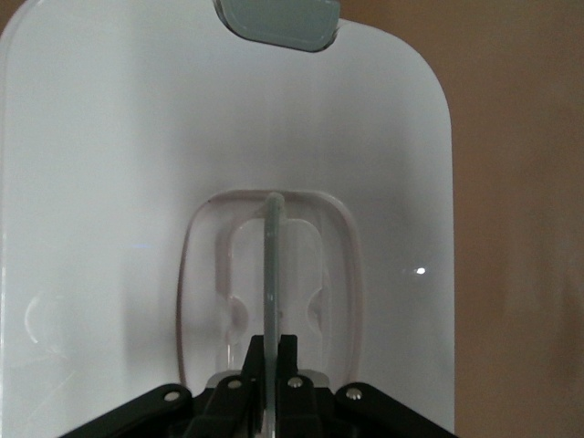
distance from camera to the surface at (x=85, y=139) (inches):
7.0
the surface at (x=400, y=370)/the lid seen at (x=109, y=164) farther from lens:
surface at (x=400, y=370)
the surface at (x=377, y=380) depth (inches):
8.6
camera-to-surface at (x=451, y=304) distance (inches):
9.1
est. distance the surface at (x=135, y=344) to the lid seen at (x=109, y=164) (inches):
3.7
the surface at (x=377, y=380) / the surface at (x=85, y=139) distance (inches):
8.4
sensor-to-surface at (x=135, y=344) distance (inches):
7.2
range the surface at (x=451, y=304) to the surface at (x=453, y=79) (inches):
11.4
